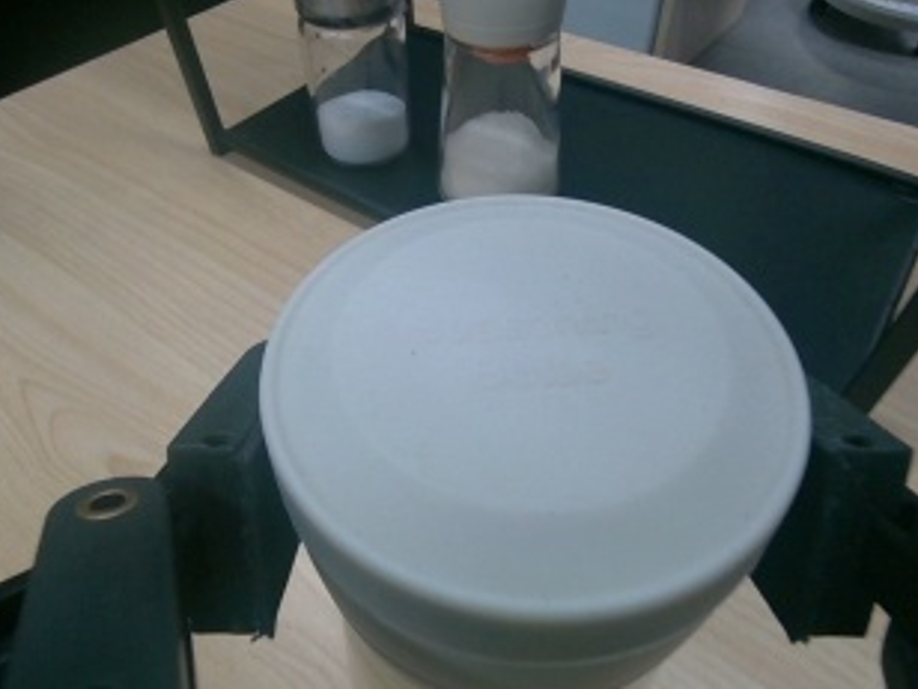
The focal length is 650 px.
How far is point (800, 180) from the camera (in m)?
0.414
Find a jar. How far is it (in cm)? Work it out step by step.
Location: (353, 25)
Edge pixels: (305, 69), (406, 66)
Size in the image = √((406 − 305)² + (69 − 66)²) = 101 px
Actual size ≈ 6.2 cm
Distance = focal length × actual size / size in the image = 650 × 6.2 / 101 = 39.9 cm
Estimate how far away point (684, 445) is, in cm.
7.0
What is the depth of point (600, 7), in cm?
170.5
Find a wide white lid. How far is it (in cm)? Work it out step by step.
Location: (537, 425)
Edge pixels: (263, 408), (806, 408)
Size in the image = 806 − 263 = 543 px
Actual size ≈ 6.2 cm
Distance = focal length × actual size / size in the image = 650 × 6.2 / 543 = 7.4 cm
